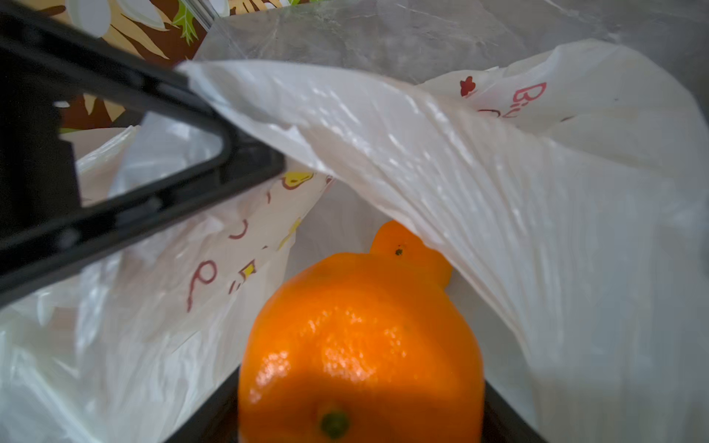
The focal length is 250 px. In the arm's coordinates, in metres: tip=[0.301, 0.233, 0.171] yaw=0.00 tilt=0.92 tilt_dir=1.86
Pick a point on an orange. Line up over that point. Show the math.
Orange: at (360, 345)
Where the gripper would land: (354, 362)
Gap right in the picture ≈ 0.016 m
Gap up in the picture ≈ 0.007 m
Picture right, in the arm's axes = (cos(yaw), sin(yaw)) = (cos(0.00), sin(0.00)) = (1.000, 0.000)
Picture up, in the arm's axes = (-sin(yaw), cos(yaw)) = (0.000, 1.000)
Move = gap right × picture right + gap up × picture up = 0.016 × (1.000, 0.000) + 0.007 × (0.000, 1.000) = (0.016, 0.007) m
Target = tip + move = (0.301, 0.233) + (0.016, 0.007) = (0.317, 0.240) m
Length of the move = √(0.016² + 0.007²) = 0.017 m
Lined up to begin with (within 0.02 m)? 0.017 < 0.02, so yes
